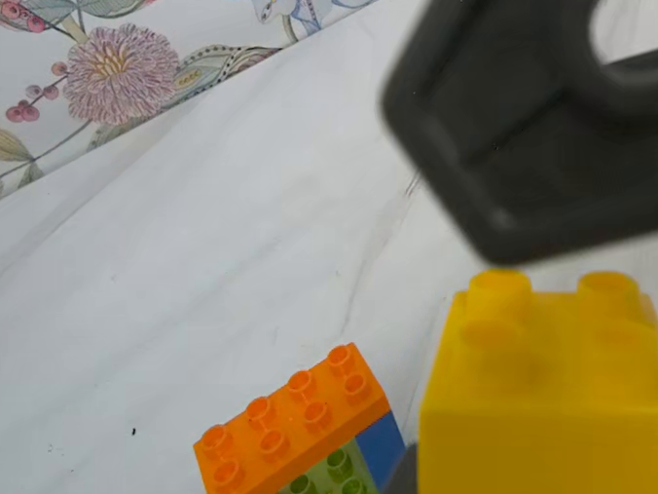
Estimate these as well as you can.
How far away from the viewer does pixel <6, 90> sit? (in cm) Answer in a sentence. Pixel <6, 90> is at a depth of 59.6 cm.
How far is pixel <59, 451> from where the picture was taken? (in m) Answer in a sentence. Pixel <59, 451> sits 0.388 m from the camera.
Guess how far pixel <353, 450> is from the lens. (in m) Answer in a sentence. From the viewpoint of this photo, pixel <353, 450> is 0.275 m away.
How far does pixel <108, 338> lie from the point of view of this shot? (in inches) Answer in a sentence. Along the camera's viewing axis, pixel <108, 338> is 17.1 in out.
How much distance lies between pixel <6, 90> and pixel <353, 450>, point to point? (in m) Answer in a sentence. In the real scene, pixel <6, 90> and pixel <353, 450> are separated by 0.446 m, point to point.
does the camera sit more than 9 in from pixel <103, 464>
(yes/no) Yes.
